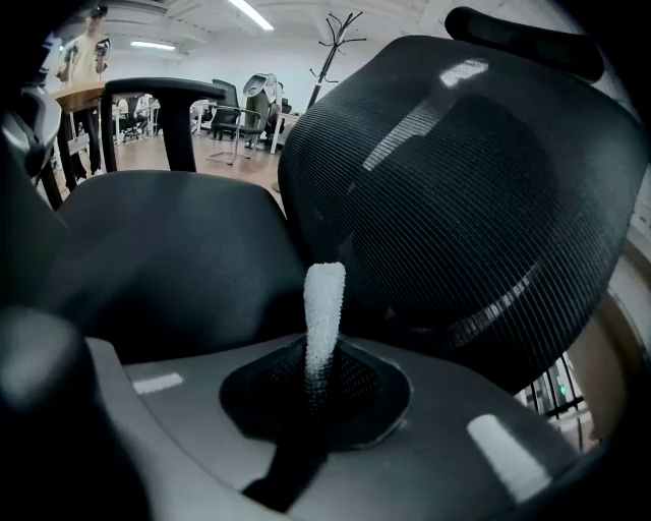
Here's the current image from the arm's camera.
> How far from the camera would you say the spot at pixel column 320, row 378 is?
About 7.6 centimeters
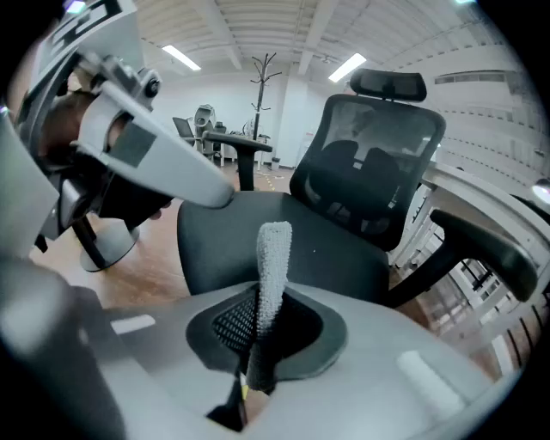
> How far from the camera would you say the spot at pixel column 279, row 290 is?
About 8.1 centimeters
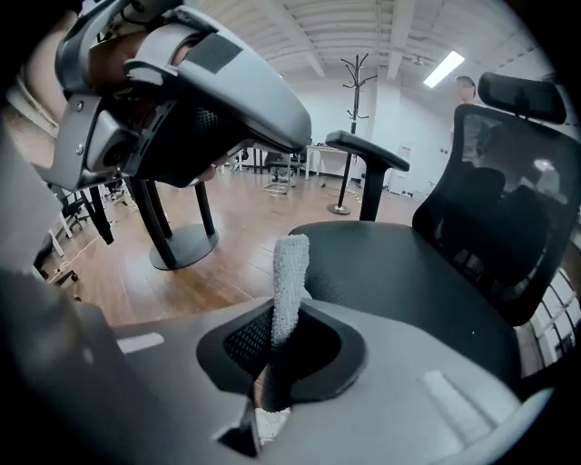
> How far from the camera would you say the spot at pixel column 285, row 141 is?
About 6.8 centimeters
